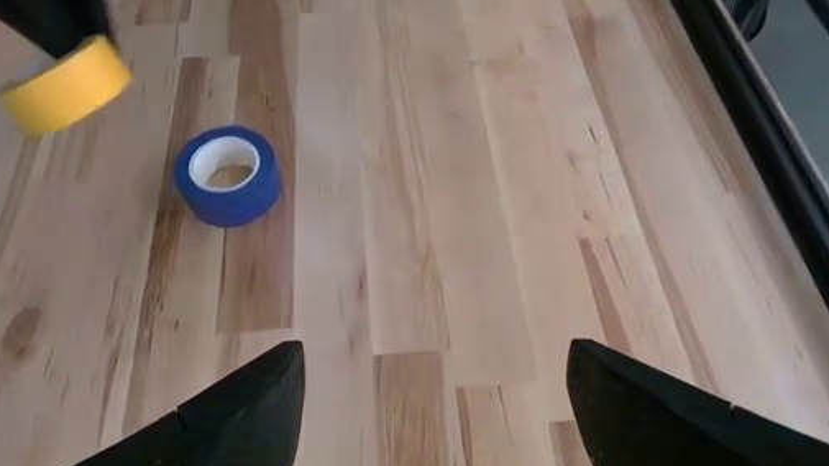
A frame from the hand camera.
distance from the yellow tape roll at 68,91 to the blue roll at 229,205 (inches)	3.9
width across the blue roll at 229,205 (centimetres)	6.1
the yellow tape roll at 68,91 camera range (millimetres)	267
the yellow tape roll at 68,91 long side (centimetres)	6.2
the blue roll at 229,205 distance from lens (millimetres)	321
